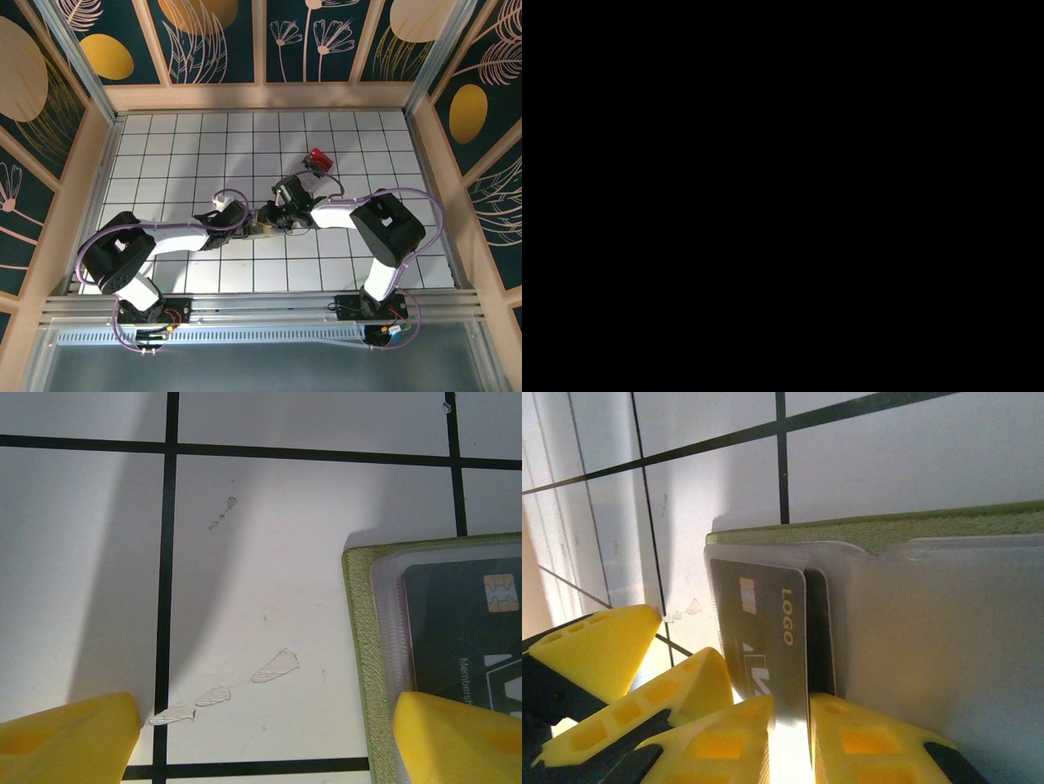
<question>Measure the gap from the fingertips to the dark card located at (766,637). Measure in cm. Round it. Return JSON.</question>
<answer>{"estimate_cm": 2}</answer>
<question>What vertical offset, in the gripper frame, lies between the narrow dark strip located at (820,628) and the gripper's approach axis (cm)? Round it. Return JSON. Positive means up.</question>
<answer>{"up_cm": 2}</answer>
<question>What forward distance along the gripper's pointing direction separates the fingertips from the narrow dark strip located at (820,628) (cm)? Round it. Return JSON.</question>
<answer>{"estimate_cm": 1}</answer>
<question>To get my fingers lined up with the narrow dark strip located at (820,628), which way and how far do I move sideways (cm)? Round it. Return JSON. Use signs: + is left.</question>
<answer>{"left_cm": -1}</answer>
